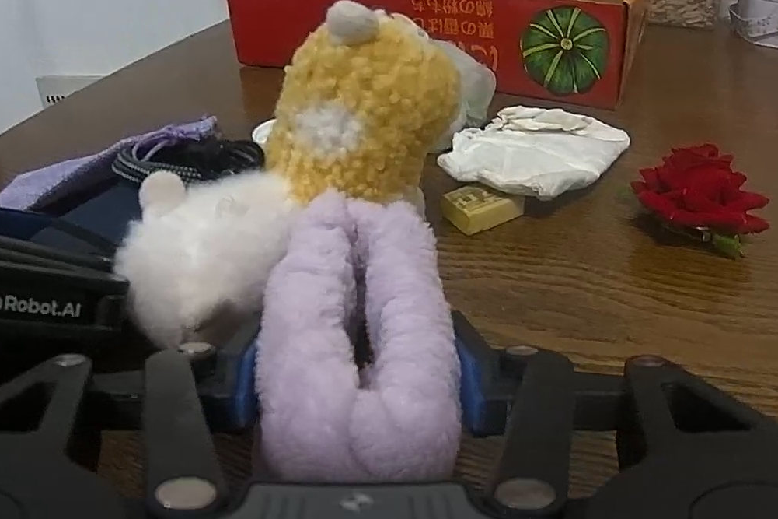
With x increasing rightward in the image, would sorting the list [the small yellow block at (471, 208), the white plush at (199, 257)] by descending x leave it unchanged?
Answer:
yes
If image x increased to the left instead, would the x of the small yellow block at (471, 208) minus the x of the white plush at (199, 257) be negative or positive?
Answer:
negative
